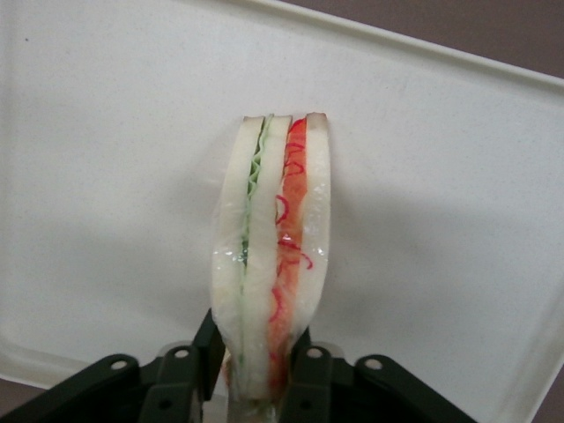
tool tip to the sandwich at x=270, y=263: 5.0 centimetres.
